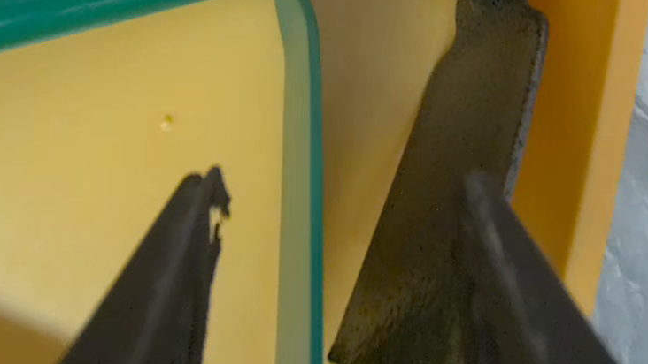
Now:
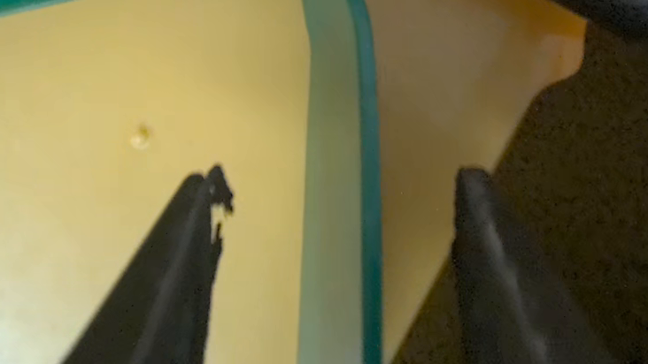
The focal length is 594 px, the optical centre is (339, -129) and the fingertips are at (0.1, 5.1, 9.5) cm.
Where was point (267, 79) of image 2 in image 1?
[255, 77]
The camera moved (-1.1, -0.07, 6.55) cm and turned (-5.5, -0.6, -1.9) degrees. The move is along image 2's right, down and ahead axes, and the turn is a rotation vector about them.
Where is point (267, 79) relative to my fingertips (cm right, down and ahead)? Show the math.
In image 1: (255, 77)
Lens distortion: small, but non-square pixels can throw off triangulation
Depth ≈ 14.3 cm
Right of the camera ≈ -1.7 cm
Down from the camera ≈ 4.7 cm
Offset = (right, down, depth) - fingertips = (-1.7, 4.7, 14.3) - (0.1, 5.1, 9.5) = (-1.8, -0.4, 4.8) cm
If I closed now, would that point be between the fingertips? no
